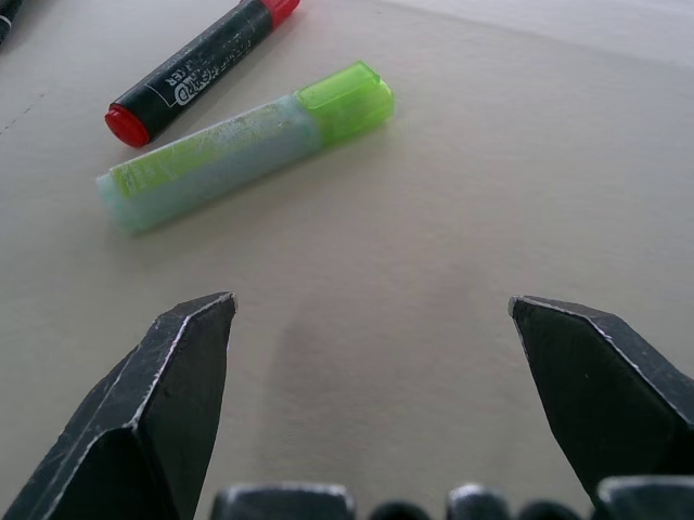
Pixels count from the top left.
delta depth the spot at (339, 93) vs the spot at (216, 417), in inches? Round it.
I'd say 3 inches.
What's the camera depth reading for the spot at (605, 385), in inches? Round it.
That's 3 inches.
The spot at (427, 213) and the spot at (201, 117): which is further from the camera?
The spot at (201, 117) is the more distant one.
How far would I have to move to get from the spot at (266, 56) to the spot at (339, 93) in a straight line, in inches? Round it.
They're about 2 inches apart.
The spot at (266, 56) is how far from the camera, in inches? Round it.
It's about 8 inches away.
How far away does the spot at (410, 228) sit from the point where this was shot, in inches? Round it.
Close to 6 inches.
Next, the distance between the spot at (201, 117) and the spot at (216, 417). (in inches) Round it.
About 5 inches apart.
